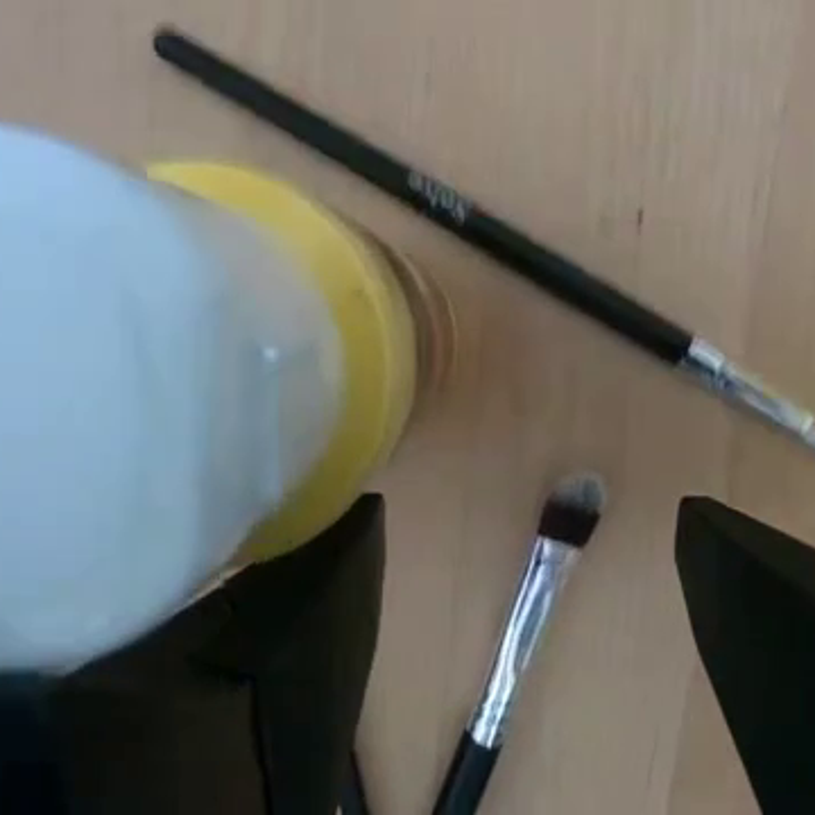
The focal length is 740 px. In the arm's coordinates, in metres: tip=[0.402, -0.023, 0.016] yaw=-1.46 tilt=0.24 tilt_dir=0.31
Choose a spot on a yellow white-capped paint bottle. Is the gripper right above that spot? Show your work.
Yellow white-capped paint bottle: at (327, 340)
Spot straight below the gripper: (534, 484)
Error right in the image ≈ -0.020 m
Error up in the image ≈ 0.029 m
Image right, in the arm's axes = (cos(yaw), sin(yaw)) = (cos(-1.46), sin(-1.46)) = (0.111, -0.994)
Image up, in the arm's axes = (-sin(yaw), cos(yaw)) = (0.994, 0.111)
Move = error right × image right + error up × image up = -0.020 × (0.111, -0.994) + 0.029 × (0.994, 0.111) = (0.027, 0.023) m
New position = tip + move = (0.402, -0.023) + (0.027, 0.023) = (0.429, 0.000) m
Length of the move = √(0.027² + 0.023²) = 0.035 m
Lined up (within 0.02 m)? 0.035 ≥ 0.02, so no
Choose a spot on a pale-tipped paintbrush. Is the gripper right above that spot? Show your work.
Pale-tipped paintbrush: at (530, 612)
Spot straight below the gripper: (534, 484)
Error right in the image ≈ -0.001 m
Error up in the image ≈ -0.023 m
Image right, in the arm's axes = (cos(yaw), sin(yaw)) = (cos(-1.46), sin(-1.46)) = (0.111, -0.994)
Image up, in the arm's axes = (-sin(yaw), cos(yaw)) = (0.994, 0.111)
Move = error right × image right + error up × image up = -0.001 × (0.111, -0.994) + (-0.023) × (0.994, 0.111) = (-0.023, -0.002) m
New position = tip + move = (0.402, -0.023) + (-0.023, -0.002) = (0.379, -0.025) m
Length of the move = √((-0.023)² + (-0.002)²) = 0.023 m
Lined up (within 0.02 m)? 0.023 ≥ 0.02, so no
